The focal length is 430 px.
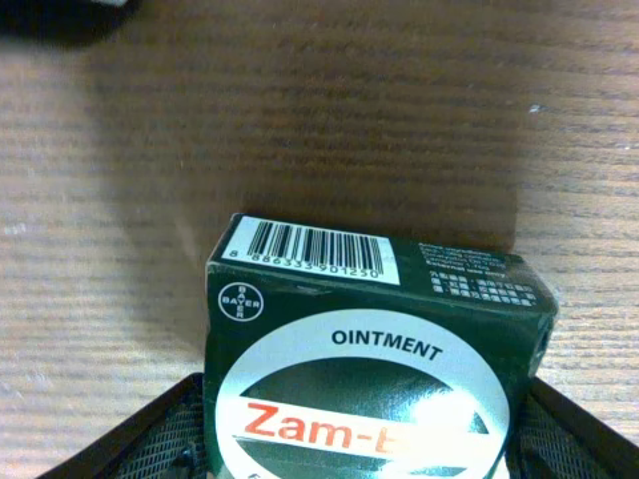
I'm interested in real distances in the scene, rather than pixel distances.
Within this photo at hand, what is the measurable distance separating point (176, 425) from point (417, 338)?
45 mm

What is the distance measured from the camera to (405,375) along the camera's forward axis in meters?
0.073

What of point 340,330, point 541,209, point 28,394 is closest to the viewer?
point 340,330

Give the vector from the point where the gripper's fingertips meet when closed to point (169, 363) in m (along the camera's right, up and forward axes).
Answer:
(-0.043, 0.003, 0.015)

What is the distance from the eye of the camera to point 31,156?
0.297ft

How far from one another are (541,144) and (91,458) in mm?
96

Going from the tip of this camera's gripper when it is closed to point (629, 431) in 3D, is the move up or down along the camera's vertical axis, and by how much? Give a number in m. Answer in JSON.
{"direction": "down", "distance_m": 0.021}

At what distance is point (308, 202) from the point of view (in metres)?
0.093

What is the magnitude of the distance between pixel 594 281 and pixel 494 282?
3.9 cm

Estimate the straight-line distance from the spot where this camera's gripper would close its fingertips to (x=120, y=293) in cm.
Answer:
5.6

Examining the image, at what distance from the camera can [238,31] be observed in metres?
0.081

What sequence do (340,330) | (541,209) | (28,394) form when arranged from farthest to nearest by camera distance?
(28,394), (541,209), (340,330)

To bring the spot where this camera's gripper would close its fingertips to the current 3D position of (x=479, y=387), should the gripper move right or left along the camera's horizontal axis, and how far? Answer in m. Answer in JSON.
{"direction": "right", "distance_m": 0.022}

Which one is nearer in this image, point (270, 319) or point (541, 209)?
point (270, 319)

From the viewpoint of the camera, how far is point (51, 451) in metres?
0.122

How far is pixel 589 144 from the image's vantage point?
8.6 centimetres

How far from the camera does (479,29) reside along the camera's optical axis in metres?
0.079

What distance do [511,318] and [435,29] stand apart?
5.4 centimetres

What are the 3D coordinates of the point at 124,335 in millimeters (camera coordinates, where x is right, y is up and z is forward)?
(-47, -23, 107)

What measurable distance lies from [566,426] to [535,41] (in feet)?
0.227

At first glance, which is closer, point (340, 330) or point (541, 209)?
point (340, 330)

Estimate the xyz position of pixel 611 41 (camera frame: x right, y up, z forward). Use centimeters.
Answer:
(5.6, 3.8, 7.9)

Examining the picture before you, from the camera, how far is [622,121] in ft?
0.277

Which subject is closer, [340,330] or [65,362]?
[340,330]

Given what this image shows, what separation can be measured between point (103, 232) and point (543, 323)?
0.295 feet

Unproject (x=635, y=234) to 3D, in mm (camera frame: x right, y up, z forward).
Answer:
(73, 1, 94)

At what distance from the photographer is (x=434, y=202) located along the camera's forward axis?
9.2 cm
